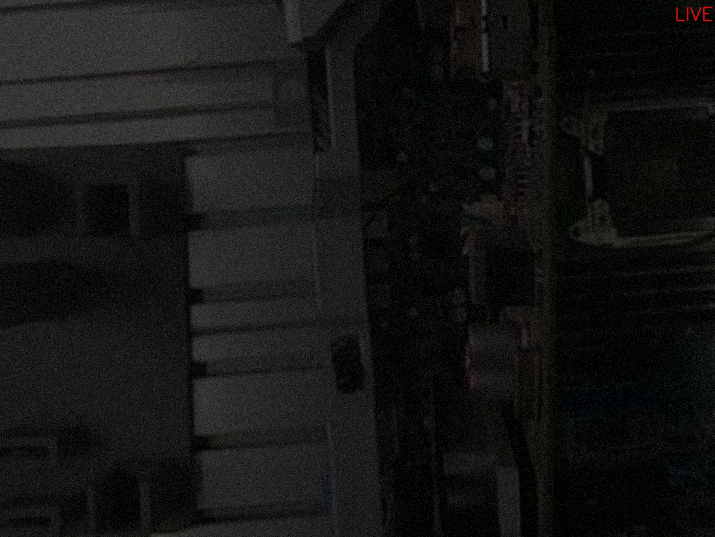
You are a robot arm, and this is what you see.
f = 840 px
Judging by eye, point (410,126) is 431 mm from the camera.
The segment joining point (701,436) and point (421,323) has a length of 158 mm.
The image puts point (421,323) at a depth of 433 mm.
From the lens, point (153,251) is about 458 mm away.
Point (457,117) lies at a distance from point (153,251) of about 176 mm.
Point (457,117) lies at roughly 429 mm from the camera.
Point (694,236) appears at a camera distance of 419 mm.
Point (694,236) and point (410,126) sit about 158 mm from each other.
